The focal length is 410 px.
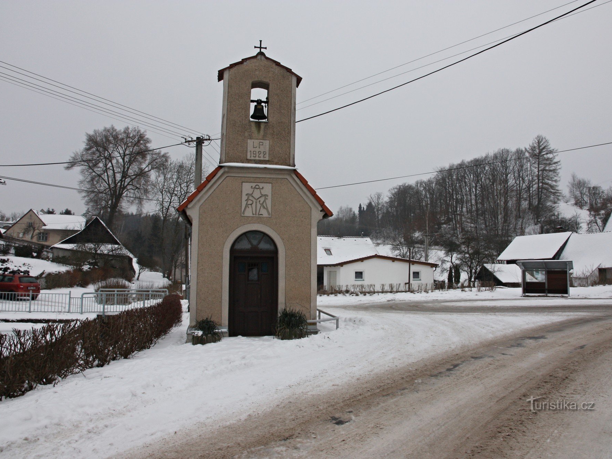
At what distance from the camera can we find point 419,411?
5389 mm

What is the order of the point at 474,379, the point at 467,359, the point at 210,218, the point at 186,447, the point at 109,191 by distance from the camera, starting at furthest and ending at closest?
the point at 109,191, the point at 210,218, the point at 467,359, the point at 474,379, the point at 186,447

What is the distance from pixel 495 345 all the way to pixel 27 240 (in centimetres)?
6266

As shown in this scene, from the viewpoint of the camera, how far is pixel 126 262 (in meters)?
43.8

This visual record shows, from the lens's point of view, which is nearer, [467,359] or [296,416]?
[296,416]

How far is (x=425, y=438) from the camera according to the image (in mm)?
4583

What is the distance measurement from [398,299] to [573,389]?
2187 cm

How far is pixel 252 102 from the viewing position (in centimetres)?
1138

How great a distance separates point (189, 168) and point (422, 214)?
148 ft

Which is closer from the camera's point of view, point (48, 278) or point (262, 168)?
point (262, 168)

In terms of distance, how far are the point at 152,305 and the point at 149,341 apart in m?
1.27

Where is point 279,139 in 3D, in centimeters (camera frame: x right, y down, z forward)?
(-71, -245, 1112)

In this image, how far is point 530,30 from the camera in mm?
9859

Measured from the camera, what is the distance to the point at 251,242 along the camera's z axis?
10.7 meters

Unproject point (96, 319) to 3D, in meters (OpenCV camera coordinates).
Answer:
(-4.15, 1.78, 8.14)

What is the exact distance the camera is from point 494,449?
4285 millimetres

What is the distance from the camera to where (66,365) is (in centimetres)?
665

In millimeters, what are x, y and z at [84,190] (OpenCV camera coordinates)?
(-21299, -3715, 39499)

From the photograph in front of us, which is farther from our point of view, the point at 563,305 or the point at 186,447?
the point at 563,305

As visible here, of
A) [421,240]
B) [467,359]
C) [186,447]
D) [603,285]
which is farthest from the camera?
[421,240]

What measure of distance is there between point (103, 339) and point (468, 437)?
646 cm

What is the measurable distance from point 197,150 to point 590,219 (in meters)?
71.0

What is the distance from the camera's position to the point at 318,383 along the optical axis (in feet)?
22.1
